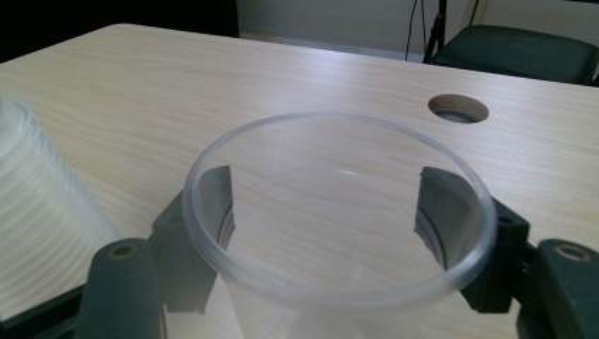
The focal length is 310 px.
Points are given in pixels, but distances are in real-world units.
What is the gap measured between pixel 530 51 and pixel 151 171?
3.612 feet

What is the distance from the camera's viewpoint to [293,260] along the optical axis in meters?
0.176

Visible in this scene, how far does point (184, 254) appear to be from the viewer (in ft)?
0.247

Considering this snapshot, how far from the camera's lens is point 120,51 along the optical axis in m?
0.417

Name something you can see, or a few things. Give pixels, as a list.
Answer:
- single clear cup (332, 297)

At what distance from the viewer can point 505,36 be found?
3.280 ft

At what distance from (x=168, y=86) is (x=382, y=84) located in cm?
22.4

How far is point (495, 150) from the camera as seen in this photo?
0.740 ft

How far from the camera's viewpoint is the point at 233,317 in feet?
0.473

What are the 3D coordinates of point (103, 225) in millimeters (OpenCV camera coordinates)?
(-94, 27, 146)

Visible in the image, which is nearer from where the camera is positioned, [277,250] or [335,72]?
[277,250]

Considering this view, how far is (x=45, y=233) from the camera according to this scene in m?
0.113

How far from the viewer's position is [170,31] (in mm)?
470

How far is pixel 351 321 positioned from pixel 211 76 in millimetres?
326

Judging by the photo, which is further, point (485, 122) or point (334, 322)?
point (485, 122)

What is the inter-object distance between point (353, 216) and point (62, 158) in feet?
0.510

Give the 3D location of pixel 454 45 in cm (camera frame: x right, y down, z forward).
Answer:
(48.9, -38.8, 96.2)

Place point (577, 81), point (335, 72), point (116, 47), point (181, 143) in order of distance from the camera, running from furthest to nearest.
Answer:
point (577, 81)
point (116, 47)
point (335, 72)
point (181, 143)
